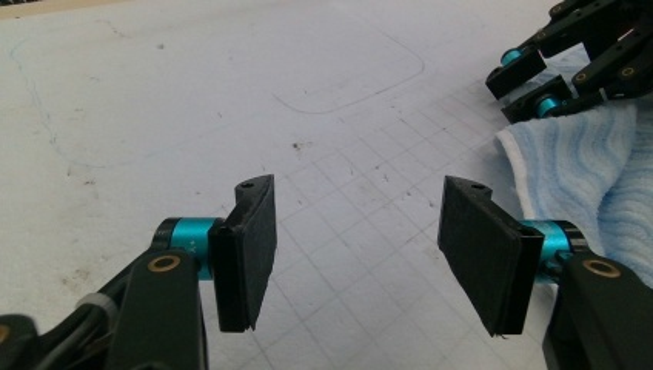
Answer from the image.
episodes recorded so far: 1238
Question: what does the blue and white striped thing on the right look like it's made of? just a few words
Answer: soft, fluffy fabric

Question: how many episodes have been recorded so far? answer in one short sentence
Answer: 1238 episodes have been recorded so far.

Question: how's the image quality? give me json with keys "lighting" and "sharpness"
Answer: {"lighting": "fairly even, a bit dull", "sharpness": "slightly soft"}

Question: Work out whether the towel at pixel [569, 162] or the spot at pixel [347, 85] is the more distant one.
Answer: The spot at pixel [347, 85].

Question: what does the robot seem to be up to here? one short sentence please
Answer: it seems to be handling a striped cloth on a table, with another gripper at the cloth.

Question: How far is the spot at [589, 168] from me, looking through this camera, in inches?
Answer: About 7.4 inches.

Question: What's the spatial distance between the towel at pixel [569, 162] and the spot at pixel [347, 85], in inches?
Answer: About 6.2 inches.

